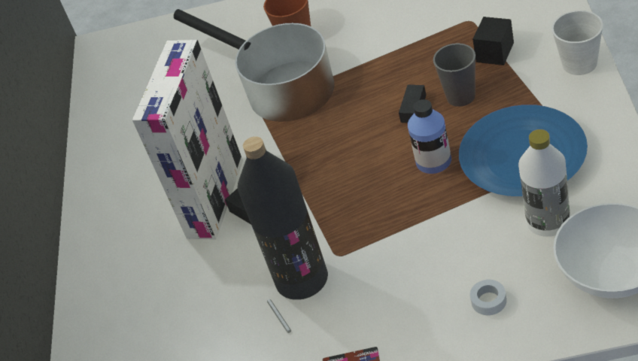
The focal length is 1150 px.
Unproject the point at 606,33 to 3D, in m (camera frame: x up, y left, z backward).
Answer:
(0.427, -0.836, -3.352)

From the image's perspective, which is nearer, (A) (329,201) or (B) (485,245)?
(B) (485,245)

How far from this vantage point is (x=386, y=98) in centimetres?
211.3

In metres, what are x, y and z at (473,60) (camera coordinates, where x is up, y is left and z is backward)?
(0.207, -0.267, -1.991)

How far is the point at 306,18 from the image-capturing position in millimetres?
2213

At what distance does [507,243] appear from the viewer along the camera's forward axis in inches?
71.78

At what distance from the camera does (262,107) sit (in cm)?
212.0

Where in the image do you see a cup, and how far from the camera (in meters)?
[457,73], 1.986 meters

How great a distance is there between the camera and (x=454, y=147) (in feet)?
6.53

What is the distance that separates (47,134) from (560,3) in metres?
0.99

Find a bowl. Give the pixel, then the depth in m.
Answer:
[600, 250], 1.768 m

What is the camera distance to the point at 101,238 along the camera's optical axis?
202.5 cm

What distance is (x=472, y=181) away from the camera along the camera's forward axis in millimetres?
1900

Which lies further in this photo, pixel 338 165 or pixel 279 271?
pixel 338 165

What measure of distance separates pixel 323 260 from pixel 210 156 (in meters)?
0.27

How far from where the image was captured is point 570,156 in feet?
6.25

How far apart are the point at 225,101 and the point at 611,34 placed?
155.7 centimetres

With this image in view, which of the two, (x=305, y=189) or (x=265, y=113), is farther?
(x=265, y=113)

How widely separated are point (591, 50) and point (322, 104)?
0.49 m
